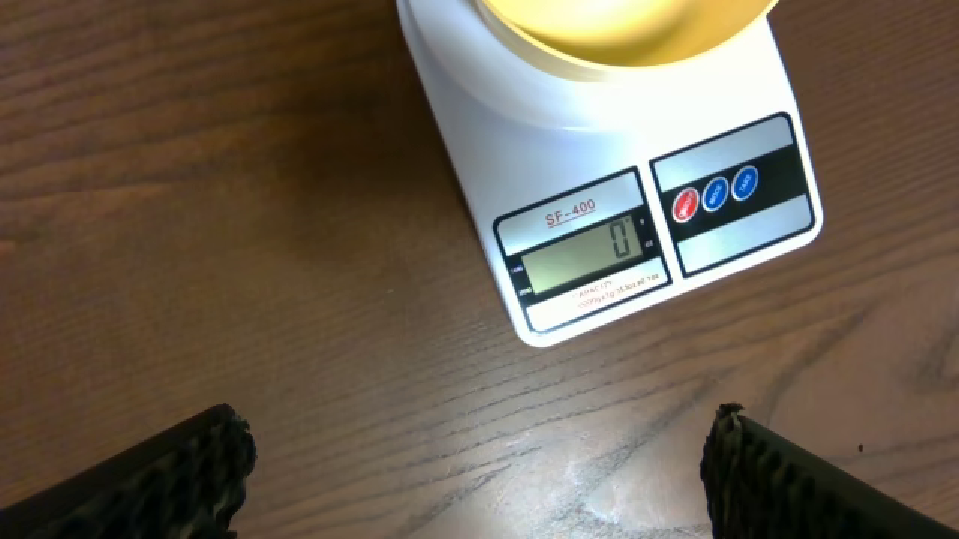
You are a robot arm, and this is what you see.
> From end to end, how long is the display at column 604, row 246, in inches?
2.0 inches.
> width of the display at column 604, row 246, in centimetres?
1.8 centimetres.
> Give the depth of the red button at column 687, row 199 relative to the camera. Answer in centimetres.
21.3 centimetres.
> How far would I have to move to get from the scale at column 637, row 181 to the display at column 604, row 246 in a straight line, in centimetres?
3.1 centimetres.
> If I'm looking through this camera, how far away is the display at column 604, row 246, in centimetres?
21.2 centimetres.
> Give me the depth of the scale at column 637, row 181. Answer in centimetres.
21.0 centimetres.
